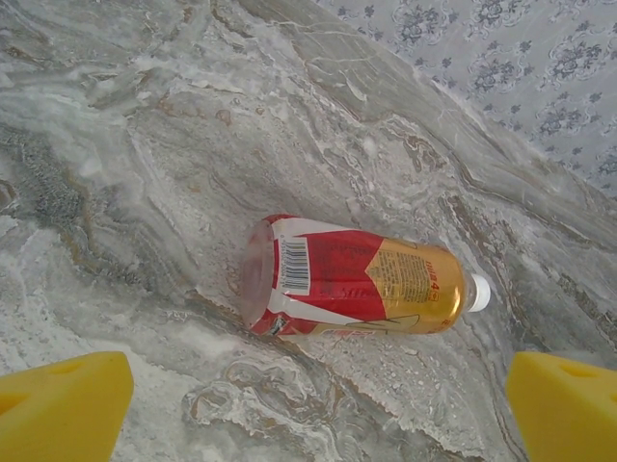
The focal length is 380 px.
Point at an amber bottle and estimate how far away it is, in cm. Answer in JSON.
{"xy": [357, 287], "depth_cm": 21.4}
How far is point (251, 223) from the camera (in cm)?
27.7
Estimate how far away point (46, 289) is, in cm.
20.7
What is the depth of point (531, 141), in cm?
51.6
